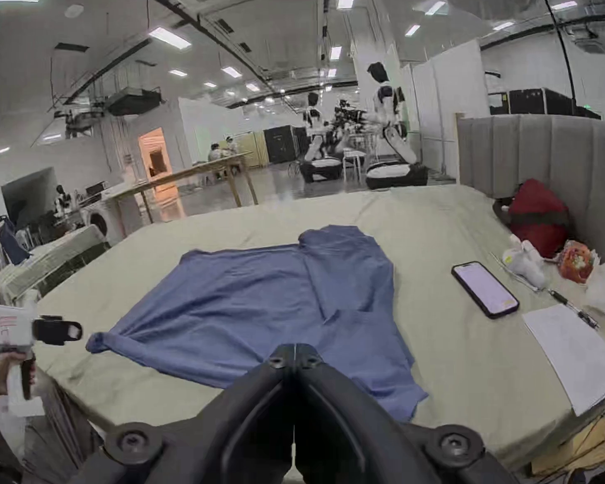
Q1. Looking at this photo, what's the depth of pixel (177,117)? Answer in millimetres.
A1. 5942 mm.

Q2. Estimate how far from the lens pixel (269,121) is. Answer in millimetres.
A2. 7622 mm.

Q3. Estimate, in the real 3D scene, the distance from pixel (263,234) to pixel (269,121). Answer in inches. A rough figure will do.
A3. 319 in.

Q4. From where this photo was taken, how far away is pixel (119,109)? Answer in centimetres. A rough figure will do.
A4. 472 cm.

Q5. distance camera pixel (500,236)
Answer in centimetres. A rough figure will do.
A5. 51 cm.

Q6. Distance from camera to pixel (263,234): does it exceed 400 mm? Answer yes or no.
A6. Yes.

